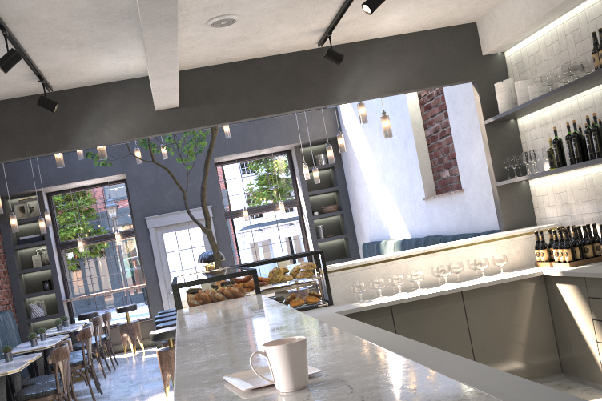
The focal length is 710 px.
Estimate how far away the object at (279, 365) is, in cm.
150.0
